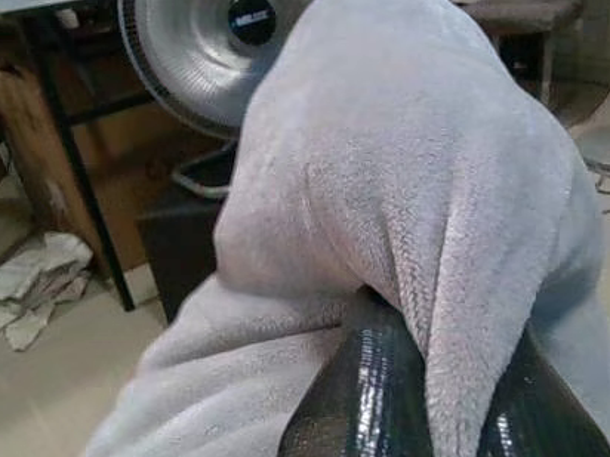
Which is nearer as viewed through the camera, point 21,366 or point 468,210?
point 468,210

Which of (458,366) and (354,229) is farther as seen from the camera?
(354,229)

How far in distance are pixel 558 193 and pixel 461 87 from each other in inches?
0.91

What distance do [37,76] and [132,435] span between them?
112.5 centimetres

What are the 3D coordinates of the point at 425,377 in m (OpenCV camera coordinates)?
(0.013, 0.017, 0.065)

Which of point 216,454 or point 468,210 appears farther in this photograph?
point 216,454

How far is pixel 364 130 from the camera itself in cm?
9.2

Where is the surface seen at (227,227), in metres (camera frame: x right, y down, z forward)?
(-0.017, 0.000, 0.138)

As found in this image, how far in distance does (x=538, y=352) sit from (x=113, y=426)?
10.9 cm

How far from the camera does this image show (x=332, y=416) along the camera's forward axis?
0.062m

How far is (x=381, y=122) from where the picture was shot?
90 mm

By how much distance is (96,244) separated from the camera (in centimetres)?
139.2

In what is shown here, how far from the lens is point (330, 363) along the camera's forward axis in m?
0.070

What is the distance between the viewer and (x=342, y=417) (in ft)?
0.202

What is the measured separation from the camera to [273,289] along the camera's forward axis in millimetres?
125

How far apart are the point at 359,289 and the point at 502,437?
3.7cm

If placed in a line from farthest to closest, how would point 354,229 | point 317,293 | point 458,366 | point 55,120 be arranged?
point 55,120 → point 317,293 → point 354,229 → point 458,366

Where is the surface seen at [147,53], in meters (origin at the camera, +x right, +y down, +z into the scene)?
(-0.262, -0.293, 1.061)

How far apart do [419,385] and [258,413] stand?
5.8 centimetres

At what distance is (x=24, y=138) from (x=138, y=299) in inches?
19.00

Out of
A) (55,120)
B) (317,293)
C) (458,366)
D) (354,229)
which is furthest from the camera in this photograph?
(55,120)

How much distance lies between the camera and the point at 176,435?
126 millimetres

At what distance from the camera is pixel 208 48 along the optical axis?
43.21 inches
